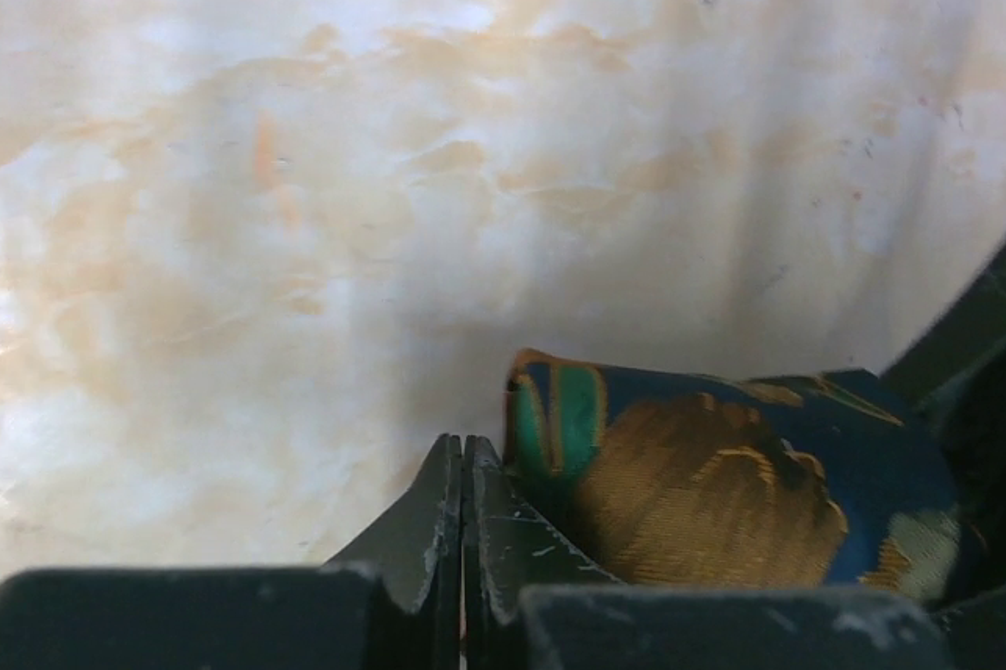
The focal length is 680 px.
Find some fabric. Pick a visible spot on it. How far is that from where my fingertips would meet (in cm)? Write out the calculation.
Where the fingertips would meet: pixel (462, 453), depth ~ 14.9 cm
Fabric: pixel (717, 482), depth ~ 11.0 cm
Forward = object depth - fingertip depth = 11.0 - 14.9 = -3.9 cm
Right of the fingertips ~ 4.1 cm
Down from the fingertips ~ 0.0 cm
Distance = sqrt(forward**2 + right**2 + down**2) = sqrt((-3.9)**2 + 4.1**2 + 0.0**2) = 5.7 cm
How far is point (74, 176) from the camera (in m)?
0.130
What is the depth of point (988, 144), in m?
0.178
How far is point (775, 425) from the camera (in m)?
0.117
